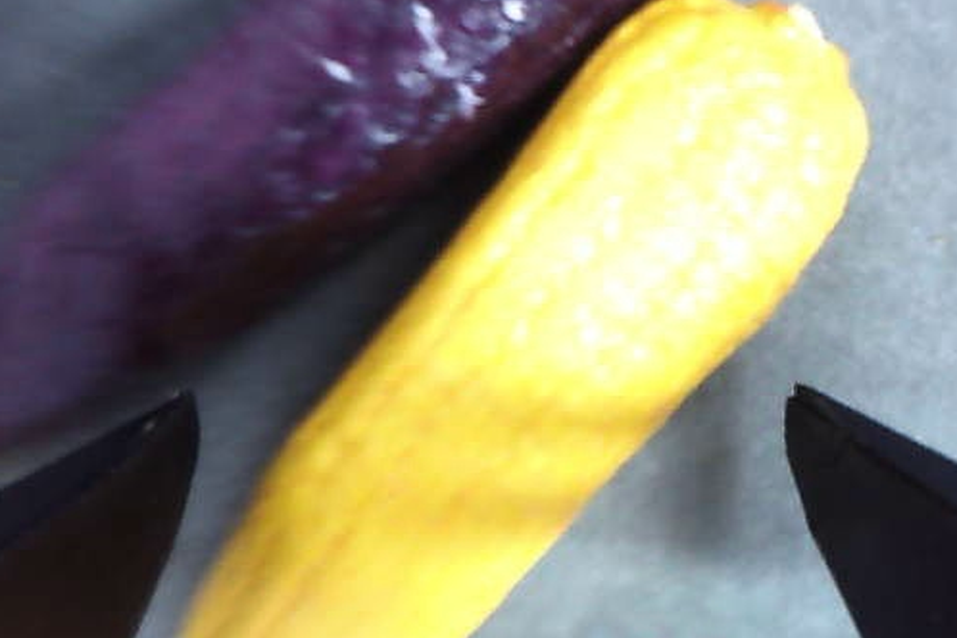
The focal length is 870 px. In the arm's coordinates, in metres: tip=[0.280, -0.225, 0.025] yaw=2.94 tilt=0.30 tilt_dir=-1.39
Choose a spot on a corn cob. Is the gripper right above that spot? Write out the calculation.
Corn cob: at (558, 379)
Spot straight below the gripper: (494, 419)
Error right in the image ≈ 0.011 m
Error up in the image ≈ 0.011 m
Image right, in the arm's axes = (cos(yaw), sin(yaw)) = (cos(2.94), sin(2.94)) = (-0.980, 0.200)
Image up, in the arm's axes = (-sin(yaw), cos(yaw)) = (-0.200, -0.980)
Move = error right · image right + error up · image up = 0.011 · (-0.980, 0.200) + 0.011 · (-0.200, -0.980) = (-0.013, -0.009) m
New position = tip + move = (0.280, -0.225) + (-0.013, -0.009) = (0.267, -0.234) m
Length of the move = √((-0.013)² + (-0.009)²) = 0.016 m
Lined up (within 0.02 m)? 0.016 < 0.02, so yes
